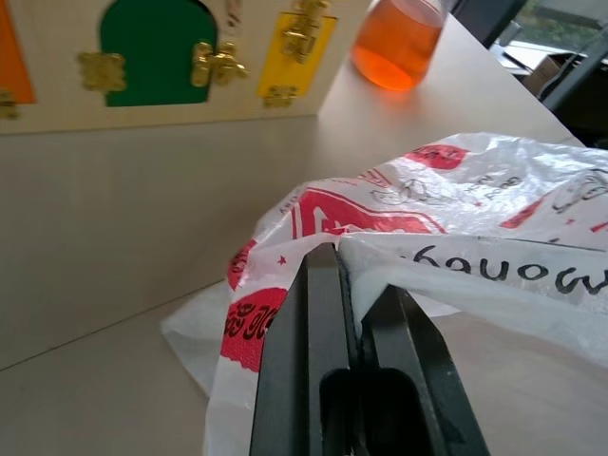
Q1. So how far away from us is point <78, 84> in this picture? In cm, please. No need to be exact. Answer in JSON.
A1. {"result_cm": 19}

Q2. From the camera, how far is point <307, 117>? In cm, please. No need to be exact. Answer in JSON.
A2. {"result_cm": 30}

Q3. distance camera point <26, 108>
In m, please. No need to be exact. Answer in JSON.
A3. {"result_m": 0.19}

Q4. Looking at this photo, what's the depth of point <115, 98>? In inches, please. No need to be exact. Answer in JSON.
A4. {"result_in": 8}

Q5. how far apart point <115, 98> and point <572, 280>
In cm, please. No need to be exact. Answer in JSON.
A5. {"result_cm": 22}

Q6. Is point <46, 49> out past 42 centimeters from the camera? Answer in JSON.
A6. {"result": false}

